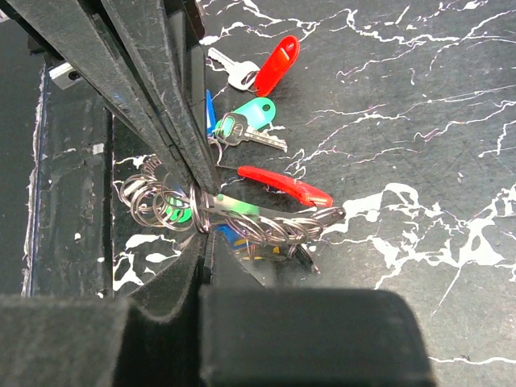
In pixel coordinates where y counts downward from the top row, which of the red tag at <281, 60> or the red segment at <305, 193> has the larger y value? the red segment
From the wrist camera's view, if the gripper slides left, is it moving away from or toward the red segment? away from
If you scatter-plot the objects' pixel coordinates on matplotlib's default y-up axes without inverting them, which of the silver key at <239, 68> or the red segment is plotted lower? the silver key
